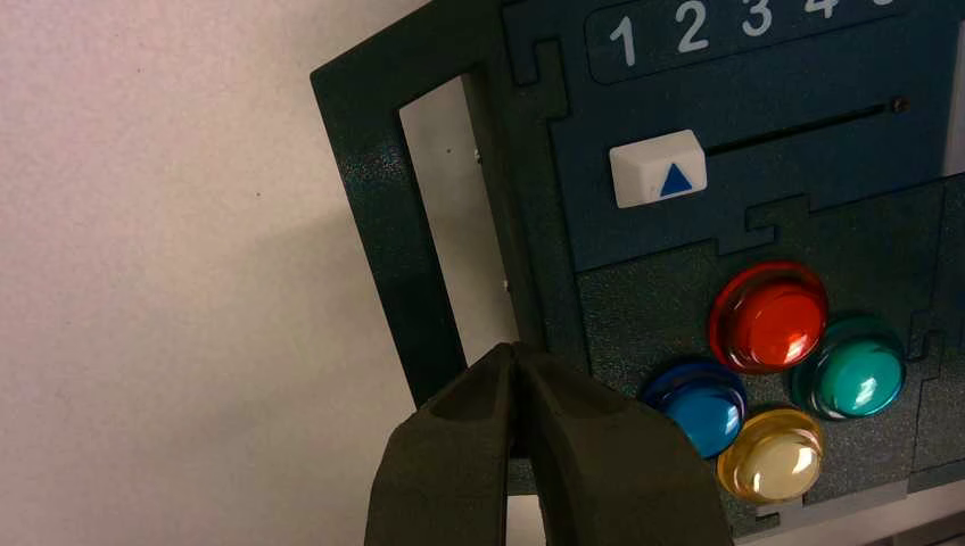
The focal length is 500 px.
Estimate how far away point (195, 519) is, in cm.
23.8
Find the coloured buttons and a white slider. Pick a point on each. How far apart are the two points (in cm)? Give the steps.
Coloured buttons: pixel (769, 317), depth: about 12.3 cm
White slider: pixel (659, 168), depth: about 10.6 cm
Difference across the image: about 4.8 cm
Depth difference = 12.3 - 10.6 = 1.7 cm
Straight-line distance = sqrt(difference across the image^2 + depth difference^2) = sqrt(4.8^2 + 1.7^2) = 5.1 cm
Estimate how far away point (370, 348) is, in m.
0.222
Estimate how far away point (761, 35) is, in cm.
10.7
